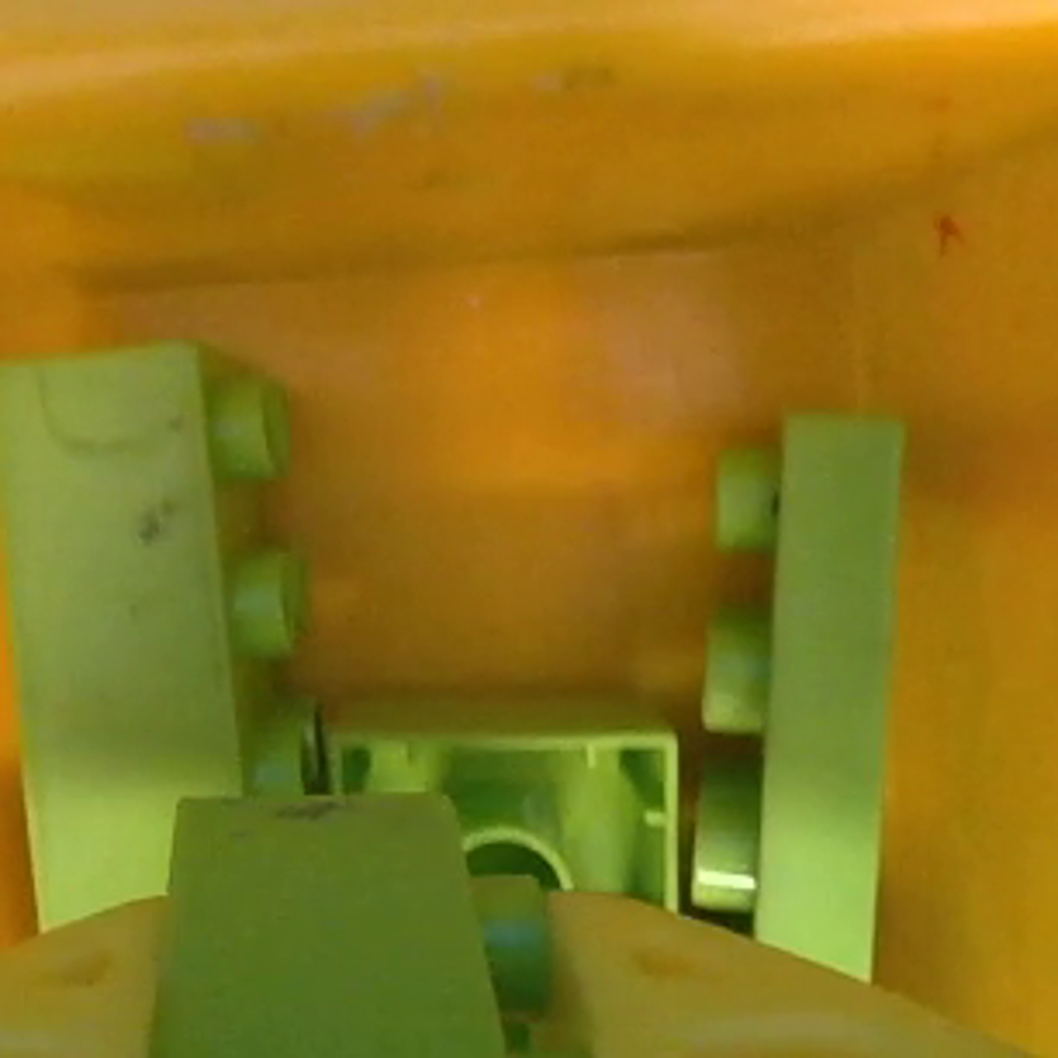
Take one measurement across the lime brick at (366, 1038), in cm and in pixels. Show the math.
True span ≈ 1.8 cm
Edge pixels: (153, 1038), (503, 1038)
Span in pixels = 503 - 153 = 350 px
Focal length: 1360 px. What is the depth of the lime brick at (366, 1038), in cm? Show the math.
Distance from the camera = focal length · true span / span in pixels = 1360 · 1.8 / 350 = 7.0 cm
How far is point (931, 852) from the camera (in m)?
0.12
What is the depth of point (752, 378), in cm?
14.1
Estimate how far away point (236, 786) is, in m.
0.12
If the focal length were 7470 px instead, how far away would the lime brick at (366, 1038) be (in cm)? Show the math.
Distance from the camera = focal length · true span / span in pixels = 7470 · 1.8 / 350 = 38.4 cm
